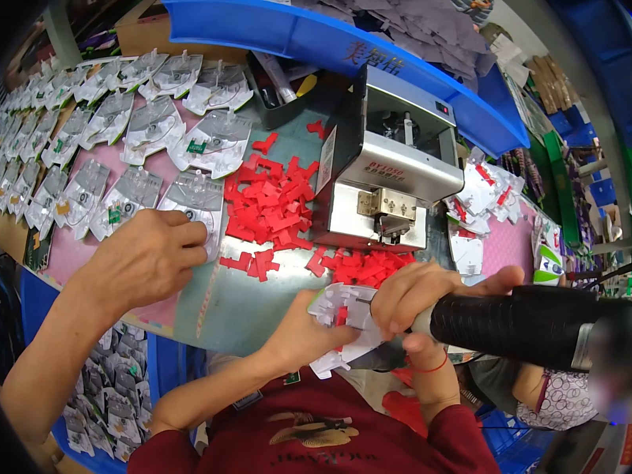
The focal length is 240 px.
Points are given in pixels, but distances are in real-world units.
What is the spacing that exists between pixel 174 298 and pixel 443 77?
0.41 m

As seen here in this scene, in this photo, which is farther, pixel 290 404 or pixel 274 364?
pixel 290 404

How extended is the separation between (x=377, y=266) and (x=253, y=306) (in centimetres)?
16.1

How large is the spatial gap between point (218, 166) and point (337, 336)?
23.7cm

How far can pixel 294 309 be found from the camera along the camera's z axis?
0.23m

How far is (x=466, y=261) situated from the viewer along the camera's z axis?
355 mm

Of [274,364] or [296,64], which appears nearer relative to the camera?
[274,364]

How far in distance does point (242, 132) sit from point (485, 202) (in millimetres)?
412

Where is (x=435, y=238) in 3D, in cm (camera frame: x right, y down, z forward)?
(20.0, 0.2, 37.2)

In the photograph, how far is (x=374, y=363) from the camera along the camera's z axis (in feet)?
1.01

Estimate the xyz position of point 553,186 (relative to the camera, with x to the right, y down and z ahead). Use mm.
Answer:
(978, -230, 627)

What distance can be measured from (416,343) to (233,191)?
0.829ft

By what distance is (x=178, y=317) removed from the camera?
25.1 centimetres

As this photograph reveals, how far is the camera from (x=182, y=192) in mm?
265

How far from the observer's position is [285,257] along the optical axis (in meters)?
0.30

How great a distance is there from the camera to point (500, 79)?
0.29 metres

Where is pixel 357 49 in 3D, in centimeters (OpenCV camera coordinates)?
(4.0, -20.8, 20.6)

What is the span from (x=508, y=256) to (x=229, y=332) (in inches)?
22.70

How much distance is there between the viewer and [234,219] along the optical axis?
11.16 inches

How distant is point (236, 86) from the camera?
1.002ft
